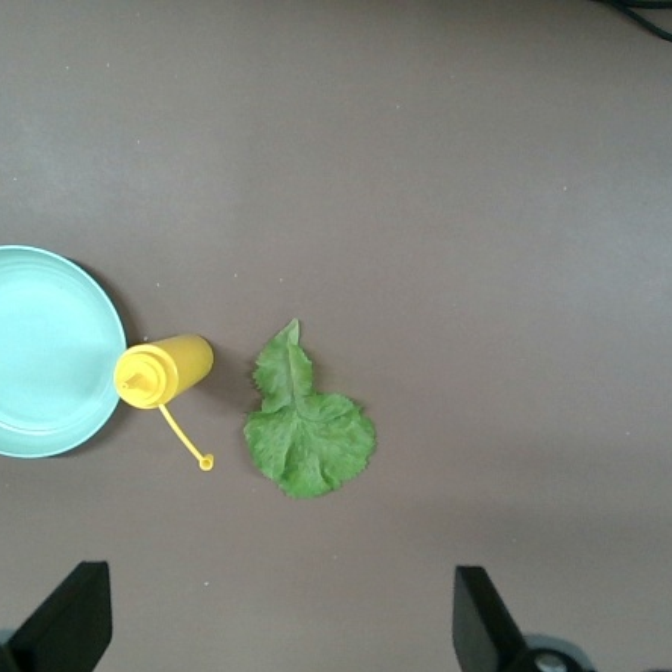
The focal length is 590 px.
Question: Is the ruffled green lettuce leaf @ <308, 424> positioned less than 22 cm from the arm's fingertips? Answer in JSON.
Answer: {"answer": false}

